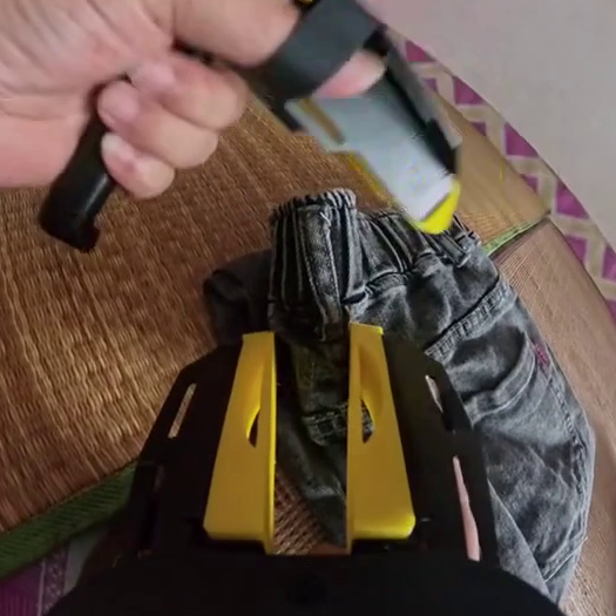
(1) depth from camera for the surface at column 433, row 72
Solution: Roughly 1865 mm.
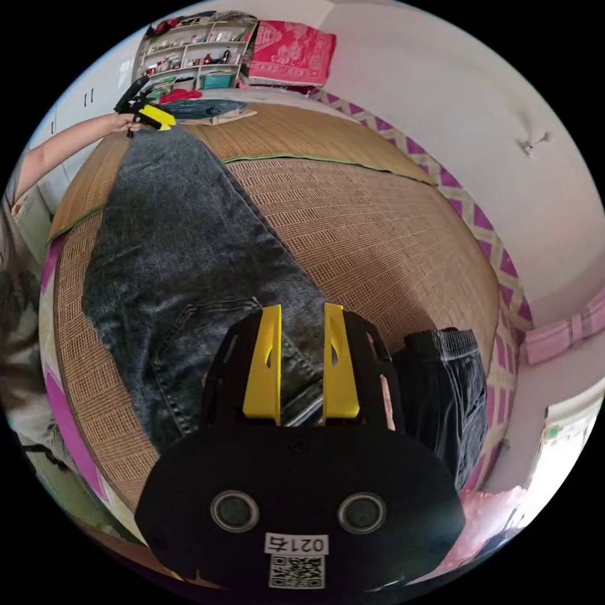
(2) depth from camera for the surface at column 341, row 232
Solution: Roughly 454 mm.
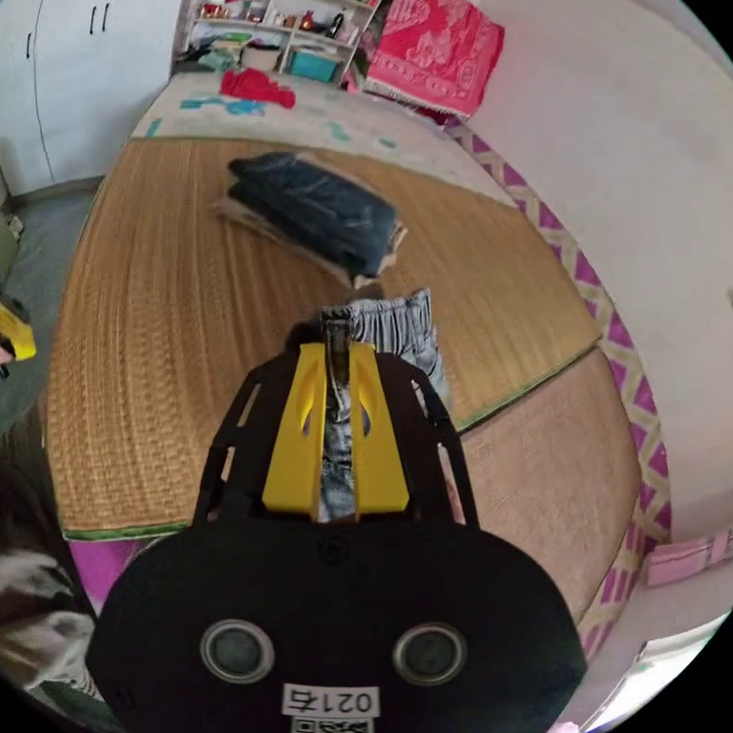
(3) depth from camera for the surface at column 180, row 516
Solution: Roughly 332 mm.
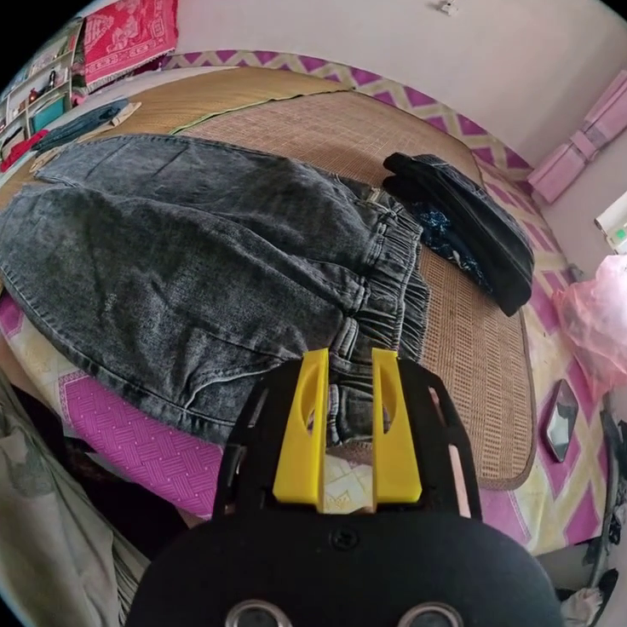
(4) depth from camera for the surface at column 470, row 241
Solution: Roughly 484 mm.
